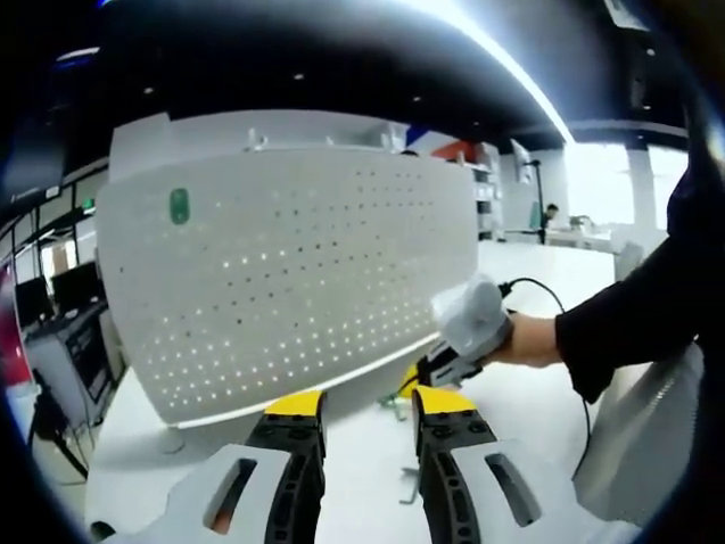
Prompt: Tell me the distance from the viewpoint to pixel (x=525, y=169).
Response: 1.602m

Prompt: I want to know how far the green hook at pixel (x=179, y=206) is from the camera.
Response: 0.226m

Prompt: Out of pixel (x=474, y=140) and pixel (x=550, y=222), which is closer in?
Response: Pixel (x=550, y=222)

Prompt: Camera distance of the white pegboard mounting plate at pixel (x=282, y=272)?
Response: 0.312m

Prompt: If I'm looking through this camera, how far away is pixel (x=183, y=183)?
Response: 0.224m

Prompt: From this vantage point, how far off is pixel (x=527, y=411)?
Response: 0.236m

Prompt: How far from the camera would you say pixel (x=497, y=139) is?
Response: 3.790m

Prompt: the depth at pixel (x=413, y=211)?
Response: 0.415m

